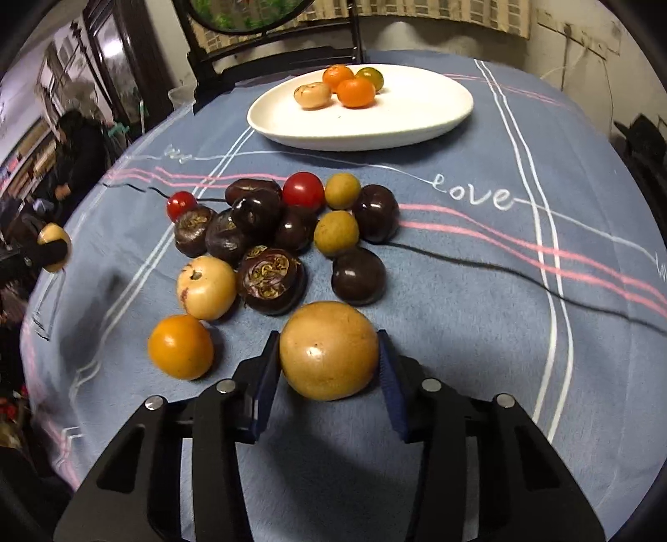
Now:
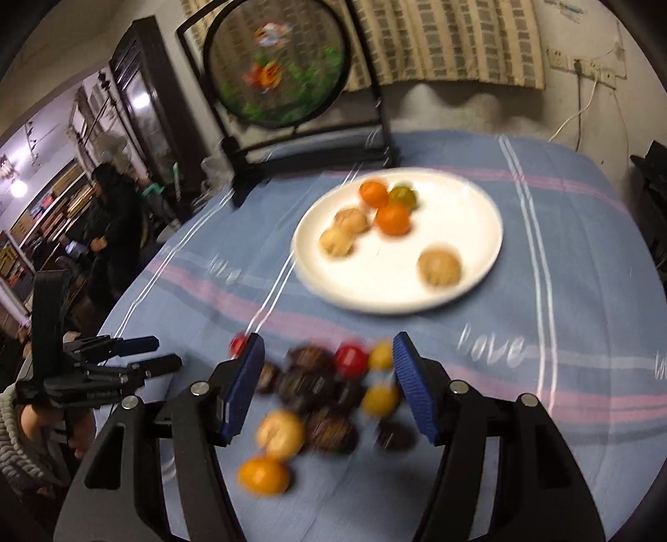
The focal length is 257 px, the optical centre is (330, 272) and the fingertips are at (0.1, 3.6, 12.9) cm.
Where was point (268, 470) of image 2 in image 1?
[179, 330]
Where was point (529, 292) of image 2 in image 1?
[508, 157]
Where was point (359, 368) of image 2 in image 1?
[311, 198]
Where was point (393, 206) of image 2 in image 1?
[357, 77]
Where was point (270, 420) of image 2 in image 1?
[193, 265]
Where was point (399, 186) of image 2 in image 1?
[365, 68]
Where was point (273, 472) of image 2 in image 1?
[185, 333]
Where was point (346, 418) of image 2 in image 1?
[290, 255]
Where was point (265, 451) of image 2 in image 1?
[183, 309]
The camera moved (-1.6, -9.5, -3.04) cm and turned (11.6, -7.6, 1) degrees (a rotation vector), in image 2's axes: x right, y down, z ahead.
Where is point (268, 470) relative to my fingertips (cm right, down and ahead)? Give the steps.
In image 1: (179, 330)
Lens distortion: too large to triangulate
Depth ≈ 14.8 cm
Right of the camera ≈ -4.7 cm
Down from the camera ≈ 15.1 cm
From the fingertips = (right, down, depth) - fingertips = (-4.7, 15.1, 14.8) - (0.1, 3.6, 12.9) = (-4.8, 11.5, 1.9) cm
Between the fingers? no
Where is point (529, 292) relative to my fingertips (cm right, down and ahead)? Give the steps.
In image 1: (508, 157)
Lens distortion: too large to triangulate
Depth ≈ 20.0 cm
Right of the camera ≈ 20.0 cm
Down from the camera ≈ 2.0 cm
From the fingertips = (right, down, depth) - fingertips = (20.0, 2.0, 20.0) - (0.1, 3.6, 12.9) = (19.9, -1.6, 7.1) cm
Between the fingers? no
